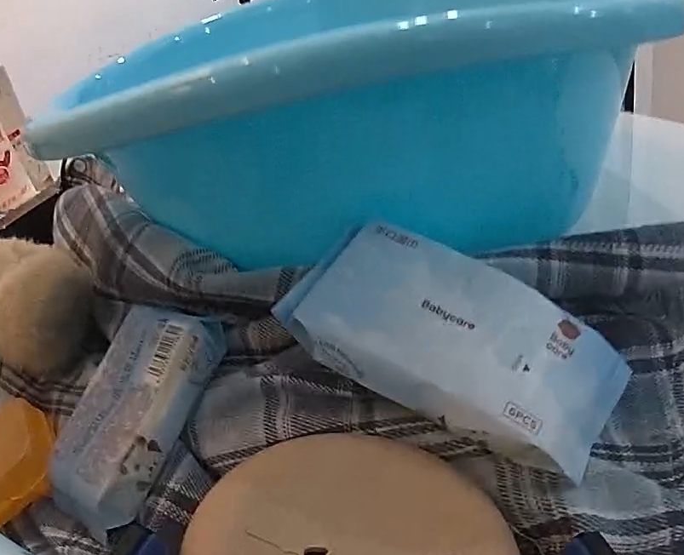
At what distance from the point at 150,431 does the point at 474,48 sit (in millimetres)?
143

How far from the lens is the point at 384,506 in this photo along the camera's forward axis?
11.3 cm

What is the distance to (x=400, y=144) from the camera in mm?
142

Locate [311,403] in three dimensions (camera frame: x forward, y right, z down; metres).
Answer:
(0.157, -0.010, 0.038)

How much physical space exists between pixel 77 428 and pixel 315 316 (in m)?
0.104

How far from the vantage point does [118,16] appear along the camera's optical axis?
1.149 metres

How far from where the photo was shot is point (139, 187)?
0.184 metres

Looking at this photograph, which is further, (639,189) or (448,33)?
(639,189)

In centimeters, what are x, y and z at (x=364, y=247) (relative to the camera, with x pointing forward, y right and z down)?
(14.9, 0.6, -0.9)

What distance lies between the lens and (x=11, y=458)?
161 millimetres

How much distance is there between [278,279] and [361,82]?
0.084 meters

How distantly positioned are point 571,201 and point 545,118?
0.174ft

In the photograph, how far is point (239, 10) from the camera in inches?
13.23

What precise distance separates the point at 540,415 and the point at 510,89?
88 mm

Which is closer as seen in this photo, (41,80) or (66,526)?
(66,526)

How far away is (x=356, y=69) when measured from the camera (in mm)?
106

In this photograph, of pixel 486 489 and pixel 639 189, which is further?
pixel 639 189

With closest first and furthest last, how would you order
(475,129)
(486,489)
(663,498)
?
(663,498), (486,489), (475,129)

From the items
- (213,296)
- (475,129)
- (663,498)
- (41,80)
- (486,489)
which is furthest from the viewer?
(41,80)

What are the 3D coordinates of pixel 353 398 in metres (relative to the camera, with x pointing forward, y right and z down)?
(0.151, 0.003, 0.036)

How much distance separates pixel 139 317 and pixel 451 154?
12.6 centimetres

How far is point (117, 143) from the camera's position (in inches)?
4.95

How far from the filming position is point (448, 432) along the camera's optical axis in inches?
5.29
